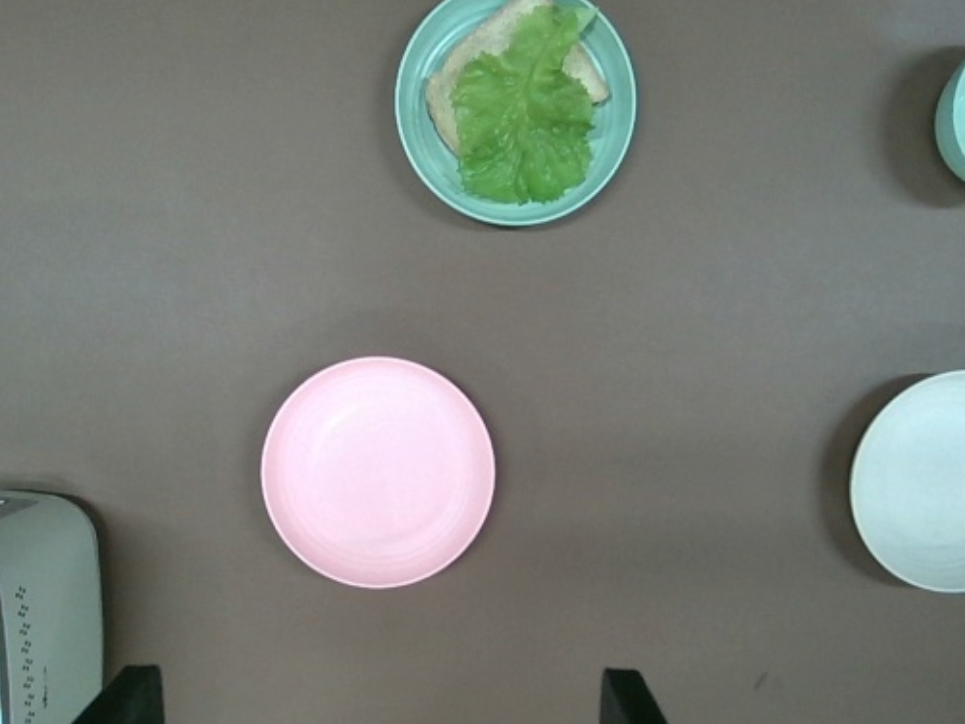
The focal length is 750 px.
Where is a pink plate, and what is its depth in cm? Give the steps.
Pixel: (378, 474)
Edges: (260, 472), (495, 472)
Span in the image = 495 - 260 = 235 px
Physical span ≈ 20.2 cm
Distance from the camera = focal length · physical span / span in the image = 750 · 20.2 / 235 = 64.5 cm
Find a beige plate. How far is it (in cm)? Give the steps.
Pixel: (946, 480)
Edges: (943, 374), (943, 592)
Span in the image = 592 - 374 = 218 px
Physical span ≈ 19.2 cm
Distance from the camera = focal length · physical span / span in the image = 750 · 19.2 / 218 = 66.1 cm
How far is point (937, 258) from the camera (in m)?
0.654
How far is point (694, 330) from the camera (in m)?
0.656
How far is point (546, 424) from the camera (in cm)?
66.3
